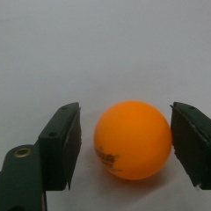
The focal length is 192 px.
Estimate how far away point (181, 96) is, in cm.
14.7
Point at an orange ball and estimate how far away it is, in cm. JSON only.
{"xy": [133, 140], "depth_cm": 7.9}
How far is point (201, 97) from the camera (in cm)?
14.7
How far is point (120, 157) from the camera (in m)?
0.078
